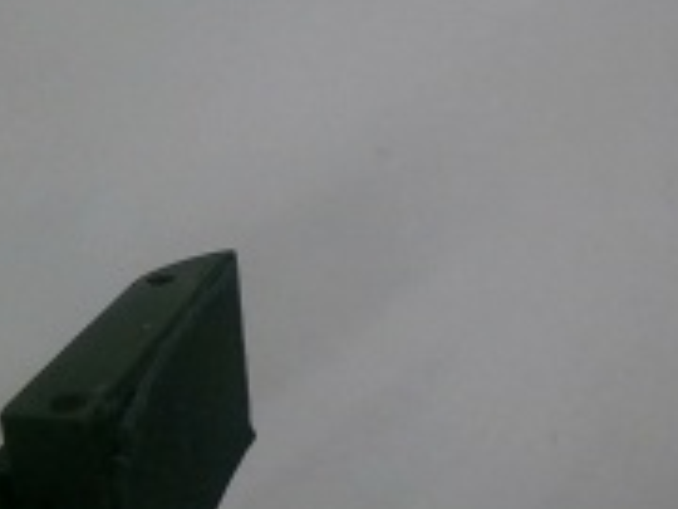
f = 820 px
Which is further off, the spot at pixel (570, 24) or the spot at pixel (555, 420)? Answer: The spot at pixel (570, 24) sits farther back.
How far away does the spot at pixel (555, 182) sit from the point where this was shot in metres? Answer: It's about 0.216 m away.
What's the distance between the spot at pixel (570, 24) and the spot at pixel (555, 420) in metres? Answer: I'd say 0.121 m.
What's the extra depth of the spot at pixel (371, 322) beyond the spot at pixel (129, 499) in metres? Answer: Just about 0.119 m.
